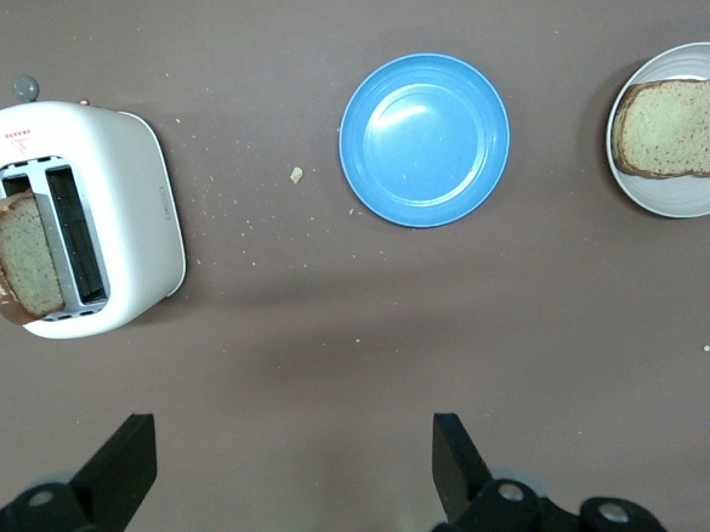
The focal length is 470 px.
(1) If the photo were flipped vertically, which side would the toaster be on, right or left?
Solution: left
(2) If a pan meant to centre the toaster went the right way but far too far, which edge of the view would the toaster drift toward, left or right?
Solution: right
